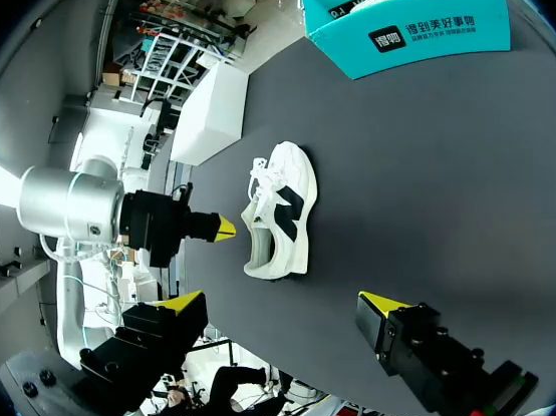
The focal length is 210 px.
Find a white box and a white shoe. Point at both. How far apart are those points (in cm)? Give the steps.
White box: pixel (211, 119), depth ≈ 57.3 cm
White shoe: pixel (275, 215), depth ≈ 38.1 cm
Offset in the image plane ≈ 36.3 cm
Depth offset = 57.3 - 38.1 = 19.2 cm
Straight-line distance = √(offset in the image plane² + depth offset²) = √(36.3² + 19.2²) = 41.1 cm
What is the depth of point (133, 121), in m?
3.511
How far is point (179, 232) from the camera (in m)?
0.290
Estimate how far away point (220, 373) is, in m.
1.225
